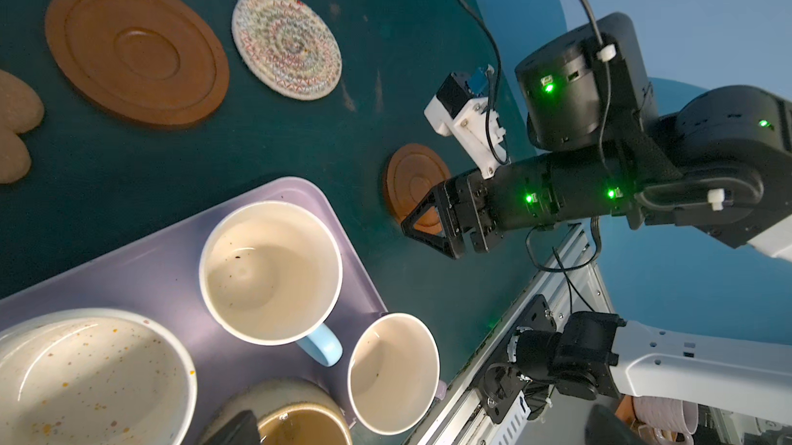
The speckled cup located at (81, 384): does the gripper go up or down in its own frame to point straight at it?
down
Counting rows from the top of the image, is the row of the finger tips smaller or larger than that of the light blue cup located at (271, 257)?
larger
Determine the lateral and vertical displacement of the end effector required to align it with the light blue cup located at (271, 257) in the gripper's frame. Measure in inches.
left by 5.1 inches, down by 2.3 inches
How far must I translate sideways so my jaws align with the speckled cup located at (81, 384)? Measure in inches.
left by 8.7 inches
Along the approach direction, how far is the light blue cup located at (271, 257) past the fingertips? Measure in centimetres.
approx. 18.7 centimetres
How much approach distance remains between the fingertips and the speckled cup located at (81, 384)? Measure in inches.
approx. 3.5 inches
